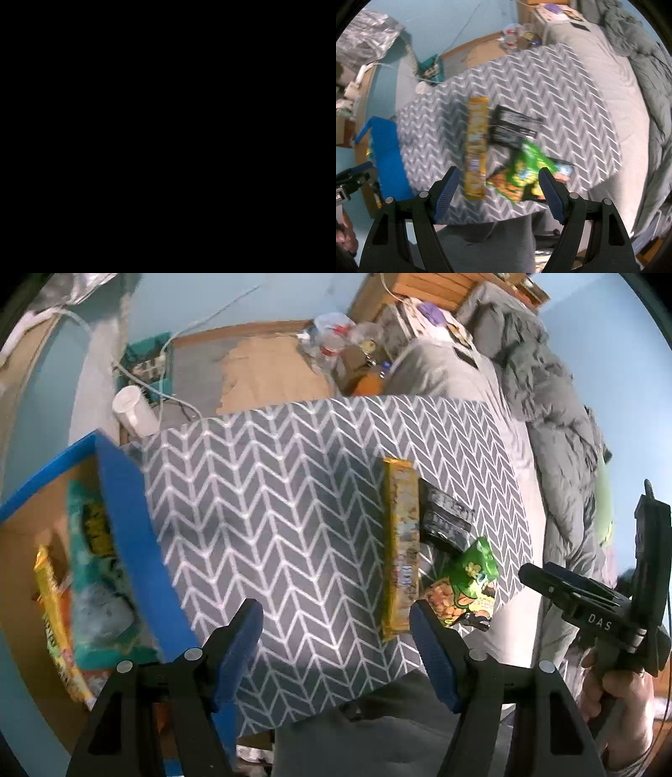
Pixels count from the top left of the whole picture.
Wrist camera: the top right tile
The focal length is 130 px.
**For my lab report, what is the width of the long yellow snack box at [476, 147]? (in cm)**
Approximately 4.8 cm.

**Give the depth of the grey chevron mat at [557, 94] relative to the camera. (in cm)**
It's about 26.7 cm away.

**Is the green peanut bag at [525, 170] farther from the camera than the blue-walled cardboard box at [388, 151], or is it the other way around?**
The blue-walled cardboard box.

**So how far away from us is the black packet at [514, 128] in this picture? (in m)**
I'd say 0.248 m.

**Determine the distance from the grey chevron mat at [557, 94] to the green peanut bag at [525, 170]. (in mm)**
Looks like 190 mm.

